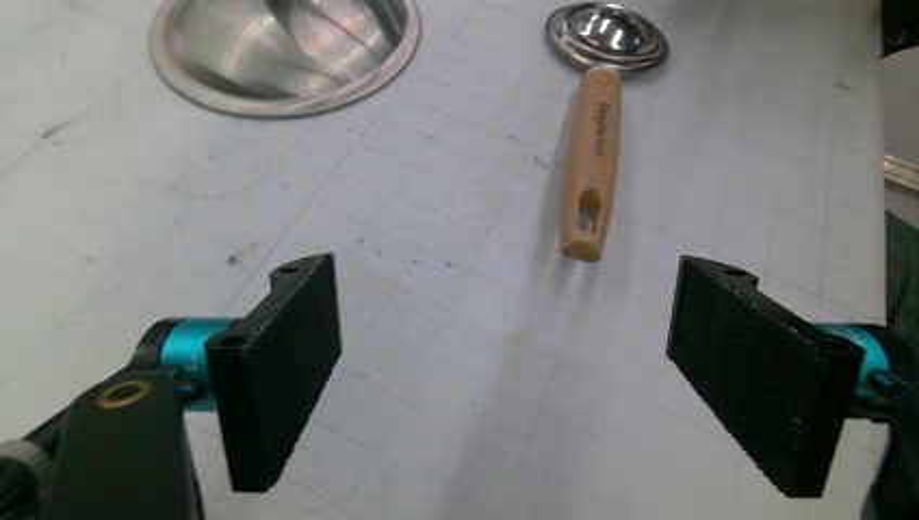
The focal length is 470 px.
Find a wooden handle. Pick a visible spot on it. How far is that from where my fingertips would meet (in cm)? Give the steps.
Where the fingertips would meet: pixel (499, 290), depth ≈ 11.4 cm
Wooden handle: pixel (592, 167), depth ≈ 19.9 cm
Ahead = object depth - fingertip depth = 19.9 - 11.4 = 8.5 cm
Right of the fingertips ≈ 4.7 cm
Down from the fingertips ≈ -4.6 cm
Distance = √(ahead² + right² + down²) = √(8.5² + 4.7² + (-4.6)²) = 10.7 cm
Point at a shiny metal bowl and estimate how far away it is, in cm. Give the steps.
Location: (269, 59)
Opposite edges: (152, 58), (410, 58)
Size in pixels = 410 - 152 = 258 px
Real size ≈ 13.6 cm
Distance = focal length · real size / size in pixels = 470 · 13.6 / 258 = 24.8 cm
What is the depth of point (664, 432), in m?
0.173
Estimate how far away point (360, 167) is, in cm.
22.3
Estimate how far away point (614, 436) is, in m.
0.172
